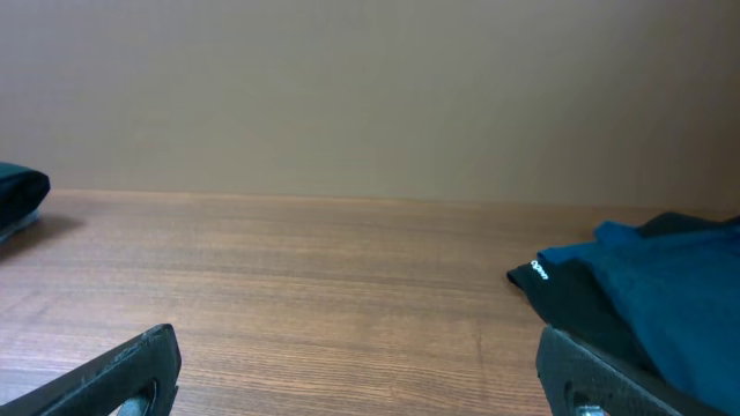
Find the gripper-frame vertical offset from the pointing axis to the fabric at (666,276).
down: 0.153 m

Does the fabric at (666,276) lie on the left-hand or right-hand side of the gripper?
right

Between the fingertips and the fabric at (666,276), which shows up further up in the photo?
the fabric at (666,276)

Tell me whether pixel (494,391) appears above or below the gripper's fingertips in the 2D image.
below

